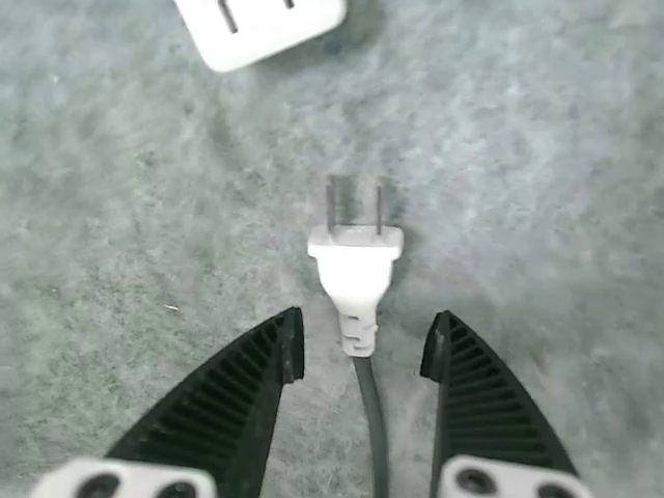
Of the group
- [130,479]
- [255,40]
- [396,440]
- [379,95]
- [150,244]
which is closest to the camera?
[130,479]

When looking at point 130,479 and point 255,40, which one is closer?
point 130,479

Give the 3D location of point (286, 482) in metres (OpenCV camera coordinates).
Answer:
(-0.021, 0.090, 0.180)

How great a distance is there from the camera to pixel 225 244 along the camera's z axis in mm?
136

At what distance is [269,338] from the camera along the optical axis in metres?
0.12

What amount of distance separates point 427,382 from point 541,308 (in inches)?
1.70

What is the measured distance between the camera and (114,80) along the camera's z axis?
117 mm

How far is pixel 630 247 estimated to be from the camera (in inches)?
5.09

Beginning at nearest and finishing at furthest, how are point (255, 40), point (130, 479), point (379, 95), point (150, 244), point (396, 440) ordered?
point (130, 479), point (255, 40), point (379, 95), point (150, 244), point (396, 440)

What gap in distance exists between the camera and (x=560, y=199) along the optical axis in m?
0.12

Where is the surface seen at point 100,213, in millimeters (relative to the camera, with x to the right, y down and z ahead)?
(-69, -10, 133)

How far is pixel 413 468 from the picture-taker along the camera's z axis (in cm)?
17.3

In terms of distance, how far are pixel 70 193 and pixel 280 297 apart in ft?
0.22

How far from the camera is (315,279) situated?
139 mm

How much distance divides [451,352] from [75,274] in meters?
0.11

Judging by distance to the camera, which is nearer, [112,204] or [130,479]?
[130,479]

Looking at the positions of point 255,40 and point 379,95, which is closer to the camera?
point 255,40

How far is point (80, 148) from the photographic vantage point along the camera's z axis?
0.13 meters

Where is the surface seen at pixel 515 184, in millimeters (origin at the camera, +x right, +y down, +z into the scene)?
(45, -17, 123)

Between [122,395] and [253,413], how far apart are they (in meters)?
0.09

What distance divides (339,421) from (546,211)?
9.8 cm

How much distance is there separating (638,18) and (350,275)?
91mm

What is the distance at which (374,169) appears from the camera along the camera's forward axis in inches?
4.86
